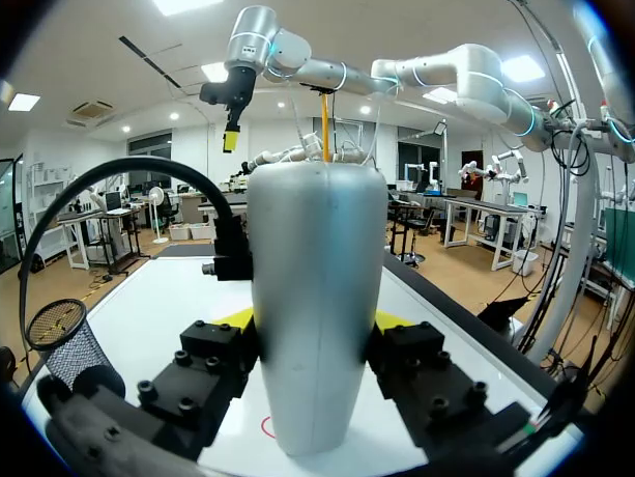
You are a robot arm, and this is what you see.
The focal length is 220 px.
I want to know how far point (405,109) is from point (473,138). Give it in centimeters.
259.4 cm
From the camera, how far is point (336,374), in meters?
0.081 m
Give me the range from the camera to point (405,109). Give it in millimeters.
3933 mm
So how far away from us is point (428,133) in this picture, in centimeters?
457.1 cm
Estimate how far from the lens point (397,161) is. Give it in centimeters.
521.8 cm
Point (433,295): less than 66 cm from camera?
Yes
